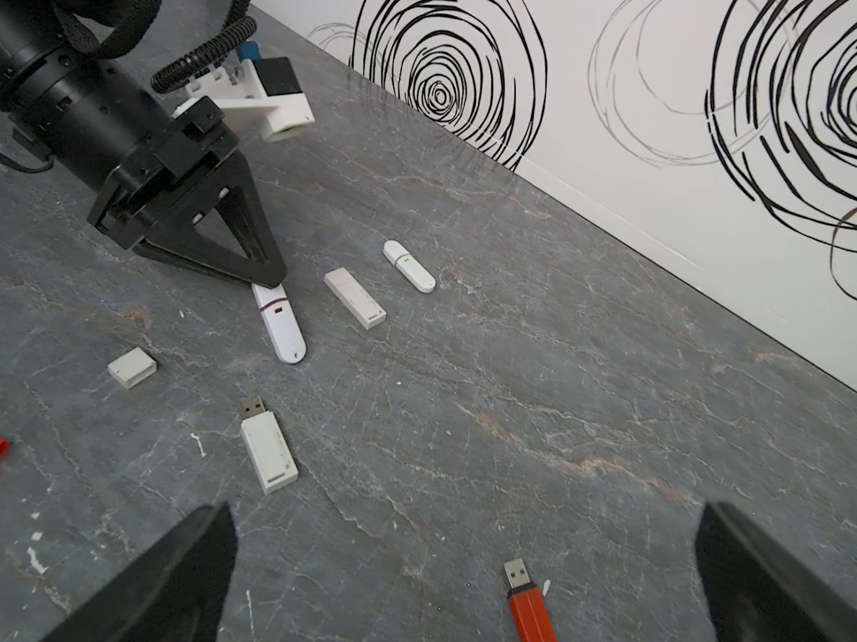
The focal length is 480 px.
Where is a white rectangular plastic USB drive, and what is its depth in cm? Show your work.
Location: (353, 296)
Edges: (332, 271), (378, 323)
Size in the image = sqrt((378 - 332)^2 + (323 - 271)^2) = 69 px
Physical size ≈ 5.6 cm
Depth = focal length * physical size / size in the image = 480 * 5.6 / 69 = 39.0 cm
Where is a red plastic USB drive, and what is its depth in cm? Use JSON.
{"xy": [526, 599], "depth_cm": 25.4}
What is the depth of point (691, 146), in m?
0.557
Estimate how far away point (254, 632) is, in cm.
21.6
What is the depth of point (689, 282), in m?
0.598
